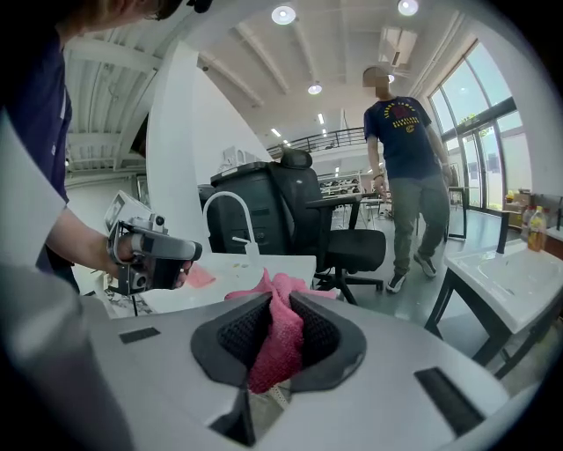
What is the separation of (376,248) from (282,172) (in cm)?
68.3

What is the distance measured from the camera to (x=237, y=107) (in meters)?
4.02

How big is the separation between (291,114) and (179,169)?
574.0 cm

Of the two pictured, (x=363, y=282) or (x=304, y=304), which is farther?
(x=363, y=282)

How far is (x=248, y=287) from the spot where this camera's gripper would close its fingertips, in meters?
0.52

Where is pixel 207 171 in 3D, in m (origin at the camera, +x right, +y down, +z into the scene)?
(-1.097, -0.818, 1.696)

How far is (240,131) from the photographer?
2407 millimetres

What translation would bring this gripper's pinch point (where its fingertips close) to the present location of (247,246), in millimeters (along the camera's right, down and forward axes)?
(-142, 26, 444)

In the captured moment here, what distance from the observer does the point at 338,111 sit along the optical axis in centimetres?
394.8

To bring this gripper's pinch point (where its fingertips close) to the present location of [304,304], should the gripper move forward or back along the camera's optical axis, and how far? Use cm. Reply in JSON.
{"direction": "back", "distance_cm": 2.0}

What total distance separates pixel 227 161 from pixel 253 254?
0.72 metres

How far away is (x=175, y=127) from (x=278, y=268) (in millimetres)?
1012

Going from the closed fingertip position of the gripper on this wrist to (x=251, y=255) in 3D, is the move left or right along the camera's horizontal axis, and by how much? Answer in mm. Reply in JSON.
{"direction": "left", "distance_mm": 127}

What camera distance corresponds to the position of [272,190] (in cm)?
83.1

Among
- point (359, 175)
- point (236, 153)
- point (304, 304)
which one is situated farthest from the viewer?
point (359, 175)

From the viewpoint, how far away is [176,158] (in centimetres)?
60.9

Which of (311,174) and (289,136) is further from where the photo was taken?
(289,136)

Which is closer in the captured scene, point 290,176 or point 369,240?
point 369,240

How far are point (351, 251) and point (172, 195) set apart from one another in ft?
3.25

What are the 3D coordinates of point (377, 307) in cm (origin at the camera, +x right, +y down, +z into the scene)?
(61.0, 51.5, 66.9)

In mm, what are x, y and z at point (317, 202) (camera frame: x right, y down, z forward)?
(139, -103, 523)

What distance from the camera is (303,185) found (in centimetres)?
89.5

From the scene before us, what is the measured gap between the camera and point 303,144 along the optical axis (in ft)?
16.66

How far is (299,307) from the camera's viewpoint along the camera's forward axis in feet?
0.30

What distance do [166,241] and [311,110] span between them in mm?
6238

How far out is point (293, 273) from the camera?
1.557 ft

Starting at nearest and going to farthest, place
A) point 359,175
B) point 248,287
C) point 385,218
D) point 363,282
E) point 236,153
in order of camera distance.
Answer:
point 248,287
point 363,282
point 236,153
point 385,218
point 359,175
